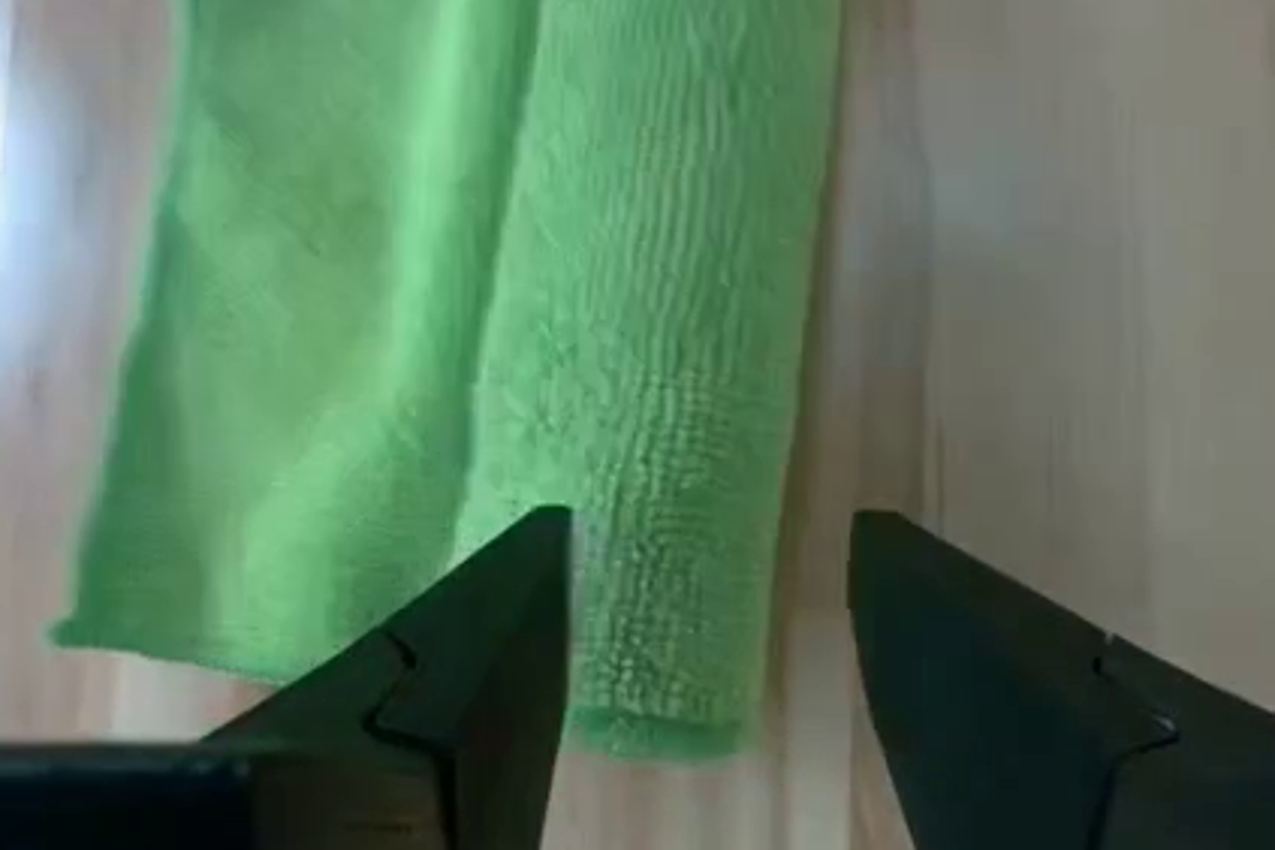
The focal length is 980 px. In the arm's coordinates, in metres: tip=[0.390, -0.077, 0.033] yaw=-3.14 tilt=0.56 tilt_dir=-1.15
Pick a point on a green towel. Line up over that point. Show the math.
Green towel: pixel (387, 305)
Going straight down, the gripper lands at: (775, 557)
Error right in the picture: about -0.061 m
Error up in the picture: about 0.040 m
Picture right, in the arm's axes = (cos(yaw), sin(yaw)) = (cos(-3.14), sin(-3.14)) = (-1.000, -0.002)
Picture up, in the arm's axes = (-sin(yaw), cos(yaw)) = (0.002, -1.000)
Move = error right * picture right + error up * picture up = -0.061 * (-1.000, -0.002) + 0.040 * (0.002, -1.000) = (0.061, -0.040) m
Target = tip + move = (0.390, -0.077) + (0.061, -0.040) = (0.451, -0.117) m
Distance to move = sqrt(0.061^2 + (-0.040)^2) = 0.073 m
Lined up to begin with (within 0.02 m)? 0.073 >= 0.02, so no
